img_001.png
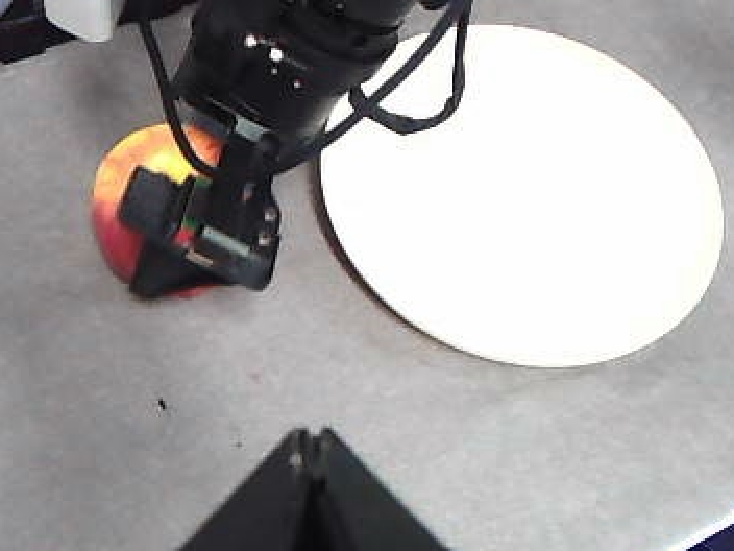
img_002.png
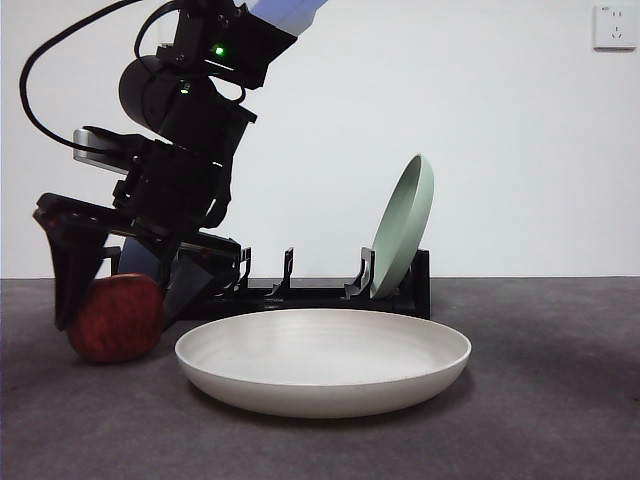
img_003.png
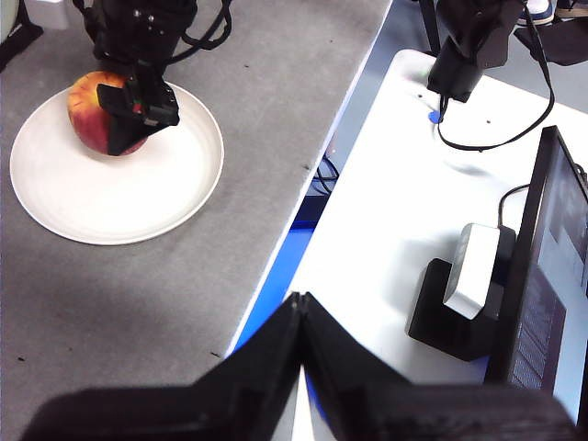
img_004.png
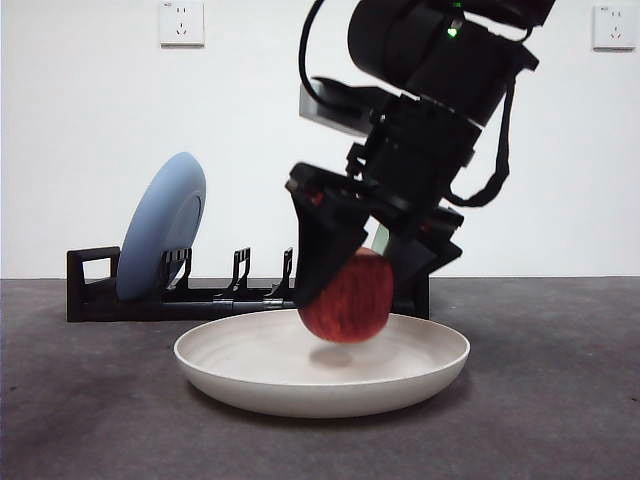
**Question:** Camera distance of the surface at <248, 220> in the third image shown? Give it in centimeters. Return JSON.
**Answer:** {"answer_cm": 44.5}

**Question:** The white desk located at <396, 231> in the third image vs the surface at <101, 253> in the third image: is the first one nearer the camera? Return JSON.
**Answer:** {"answer": false}

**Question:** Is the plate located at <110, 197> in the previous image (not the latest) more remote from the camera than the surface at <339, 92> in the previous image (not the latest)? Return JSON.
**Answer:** {"answer": false}

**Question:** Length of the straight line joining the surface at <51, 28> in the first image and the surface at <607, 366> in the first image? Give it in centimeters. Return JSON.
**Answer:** {"answer_cm": 33.7}

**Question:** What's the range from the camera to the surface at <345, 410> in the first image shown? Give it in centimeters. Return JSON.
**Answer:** {"answer_cm": 43.9}

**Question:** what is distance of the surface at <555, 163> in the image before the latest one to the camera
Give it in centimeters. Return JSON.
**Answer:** {"answer_cm": 36.8}

